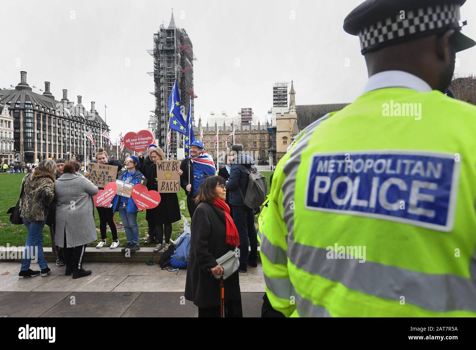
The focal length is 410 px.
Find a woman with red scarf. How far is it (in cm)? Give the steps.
Location: (209, 249)
Opposite edges: (211, 176), (214, 316)
Apparent size = sqrt((214 - 211)^2 + (316 - 176)^2) = 140 px
Physical size ≈ 146.3 cm
Distance = focal length * physical size / apparent size = 410 * 146.3 / 140 = 428.5 cm
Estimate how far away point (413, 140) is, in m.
1.87
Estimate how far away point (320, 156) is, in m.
2.04
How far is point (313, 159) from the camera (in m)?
2.06
